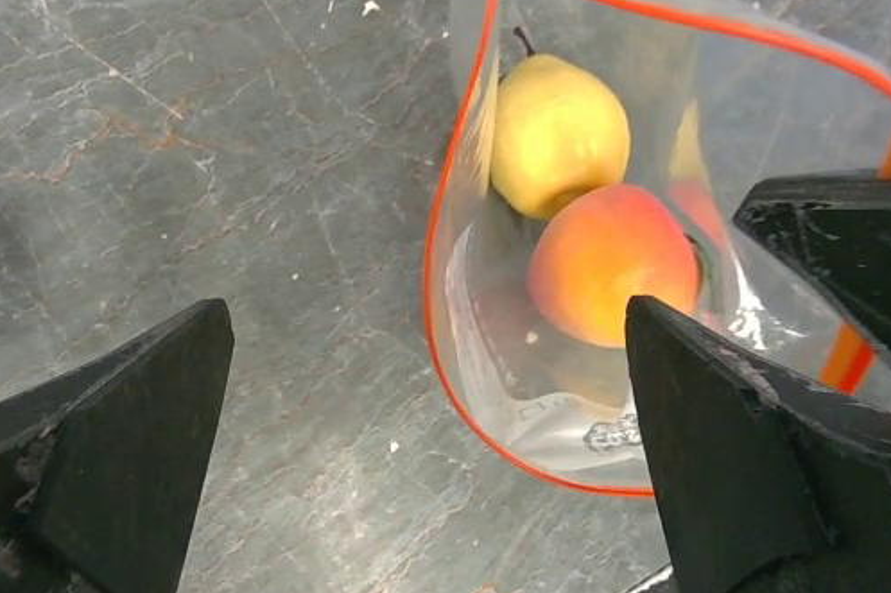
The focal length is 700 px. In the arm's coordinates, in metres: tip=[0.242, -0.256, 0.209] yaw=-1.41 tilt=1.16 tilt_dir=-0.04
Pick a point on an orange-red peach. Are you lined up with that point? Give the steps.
Orange-red peach: pixel (614, 246)
Where the gripper would land if it went straight down: (252, 357)
Offset right in the picture ≈ 0.128 m
Offset up in the picture ≈ 0.043 m
Picture right, in the arm's axes = (cos(yaw), sin(yaw)) = (cos(-1.41), sin(-1.41)) = (0.160, -0.987)
Picture up, in the arm's axes = (-sin(yaw), cos(yaw)) = (0.987, 0.160)
Move = offset right × picture right + offset up × picture up = 0.128 × (0.160, -0.987) + 0.043 × (0.987, 0.160) = (0.063, -0.119) m
Goal = tip + move = (0.242, -0.256) + (0.063, -0.119) = (0.305, -0.375) m
Length of the move = √(0.063² + (-0.119)²) = 0.135 m
Lined up (within 0.02 m)? 0.135 ≥ 0.02, so no
